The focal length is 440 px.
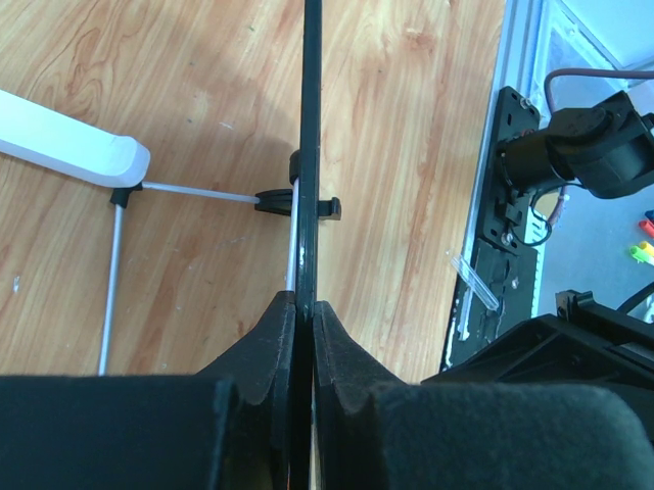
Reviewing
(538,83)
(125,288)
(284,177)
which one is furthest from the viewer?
(538,83)

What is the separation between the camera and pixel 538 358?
237 millimetres

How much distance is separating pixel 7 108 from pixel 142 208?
94 mm

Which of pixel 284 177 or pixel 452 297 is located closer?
pixel 284 177

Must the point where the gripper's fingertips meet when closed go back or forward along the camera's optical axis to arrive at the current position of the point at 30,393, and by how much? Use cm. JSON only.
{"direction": "back", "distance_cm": 11.8}

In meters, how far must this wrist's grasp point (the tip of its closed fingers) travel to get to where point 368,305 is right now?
0.247

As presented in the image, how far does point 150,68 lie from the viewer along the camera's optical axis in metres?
0.310

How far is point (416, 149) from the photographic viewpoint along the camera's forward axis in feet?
1.476

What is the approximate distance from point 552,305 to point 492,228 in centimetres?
13.8

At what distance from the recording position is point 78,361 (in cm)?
26.1

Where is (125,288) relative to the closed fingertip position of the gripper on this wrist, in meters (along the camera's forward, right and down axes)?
(0.132, -0.124, 0.008)

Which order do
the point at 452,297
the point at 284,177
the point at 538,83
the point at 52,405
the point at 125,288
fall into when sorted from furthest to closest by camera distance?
1. the point at 538,83
2. the point at 452,297
3. the point at 284,177
4. the point at 125,288
5. the point at 52,405

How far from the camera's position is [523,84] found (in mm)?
569

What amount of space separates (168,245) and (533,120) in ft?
1.551

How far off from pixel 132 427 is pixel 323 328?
7.8cm

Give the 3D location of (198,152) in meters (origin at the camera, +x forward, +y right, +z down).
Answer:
(0.322, -0.095, -0.068)

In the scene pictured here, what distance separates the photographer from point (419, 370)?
16.28 inches

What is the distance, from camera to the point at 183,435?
0.030m

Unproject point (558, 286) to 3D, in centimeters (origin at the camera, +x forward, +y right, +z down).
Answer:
(55.1, 28.2, 5.1)

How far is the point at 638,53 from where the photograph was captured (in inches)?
27.68

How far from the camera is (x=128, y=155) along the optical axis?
0.265 meters

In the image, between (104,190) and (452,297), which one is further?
(452,297)

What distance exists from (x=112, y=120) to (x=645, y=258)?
74.9 cm

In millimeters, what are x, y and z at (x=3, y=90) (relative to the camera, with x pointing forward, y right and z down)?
(258, -198, -95)

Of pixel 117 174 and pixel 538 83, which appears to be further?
pixel 538 83

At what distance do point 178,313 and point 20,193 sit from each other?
0.122 meters

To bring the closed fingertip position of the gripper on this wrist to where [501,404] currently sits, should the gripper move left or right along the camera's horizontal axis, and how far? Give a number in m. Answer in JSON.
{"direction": "right", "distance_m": 0.021}
